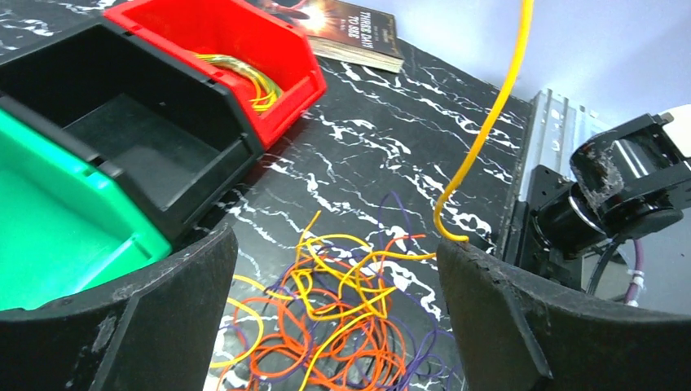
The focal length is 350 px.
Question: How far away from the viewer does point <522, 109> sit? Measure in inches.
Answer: 20.9 inches

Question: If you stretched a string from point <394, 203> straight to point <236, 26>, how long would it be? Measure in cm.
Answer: 26.2 centimeters

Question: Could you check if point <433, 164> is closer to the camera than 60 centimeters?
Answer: yes

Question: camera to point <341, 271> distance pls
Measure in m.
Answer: 0.314 meters

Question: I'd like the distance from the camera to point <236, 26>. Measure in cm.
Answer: 38.9 centimeters

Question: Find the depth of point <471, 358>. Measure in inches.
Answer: 4.4 inches

